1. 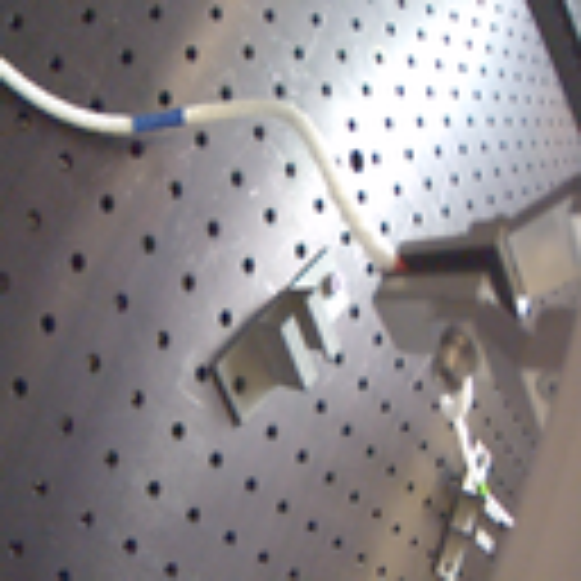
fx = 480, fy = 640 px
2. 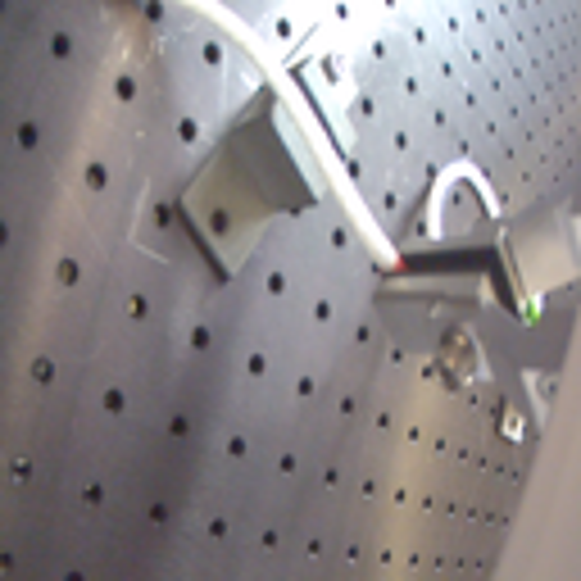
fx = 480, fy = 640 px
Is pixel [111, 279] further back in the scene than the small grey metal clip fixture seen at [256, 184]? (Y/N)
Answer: N
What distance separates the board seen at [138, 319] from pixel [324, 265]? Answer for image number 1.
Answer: 11.0cm
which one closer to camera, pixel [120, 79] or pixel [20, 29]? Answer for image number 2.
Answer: pixel [20, 29]
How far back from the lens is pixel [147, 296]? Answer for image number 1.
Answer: 21.6cm
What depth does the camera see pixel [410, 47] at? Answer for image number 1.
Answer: 32.9cm
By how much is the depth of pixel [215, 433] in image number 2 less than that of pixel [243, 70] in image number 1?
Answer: 7.6cm
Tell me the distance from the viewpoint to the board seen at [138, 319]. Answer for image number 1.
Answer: 21.4cm
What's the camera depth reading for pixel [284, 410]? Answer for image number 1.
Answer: 26.2cm
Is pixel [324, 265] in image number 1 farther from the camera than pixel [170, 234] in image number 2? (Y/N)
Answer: Y
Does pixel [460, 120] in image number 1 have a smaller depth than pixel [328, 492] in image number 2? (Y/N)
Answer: N
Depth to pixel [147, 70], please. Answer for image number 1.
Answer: 21.5cm
